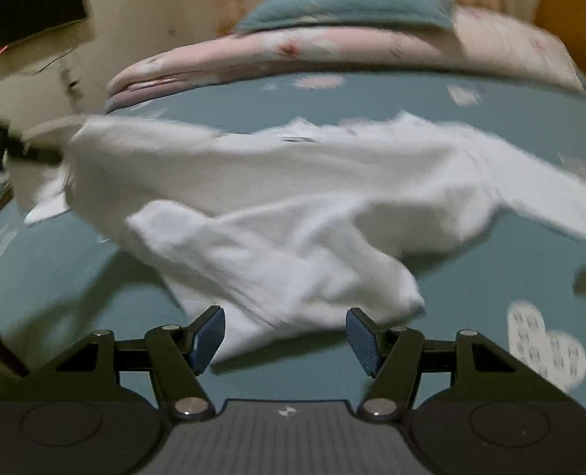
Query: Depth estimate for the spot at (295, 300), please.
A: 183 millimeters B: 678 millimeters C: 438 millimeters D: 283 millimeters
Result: A
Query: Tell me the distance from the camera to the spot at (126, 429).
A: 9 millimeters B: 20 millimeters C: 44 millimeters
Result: C
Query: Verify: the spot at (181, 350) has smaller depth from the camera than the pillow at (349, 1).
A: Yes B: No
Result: A
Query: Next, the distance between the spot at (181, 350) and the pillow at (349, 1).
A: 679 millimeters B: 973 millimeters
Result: B
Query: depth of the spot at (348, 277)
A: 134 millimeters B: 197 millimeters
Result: B
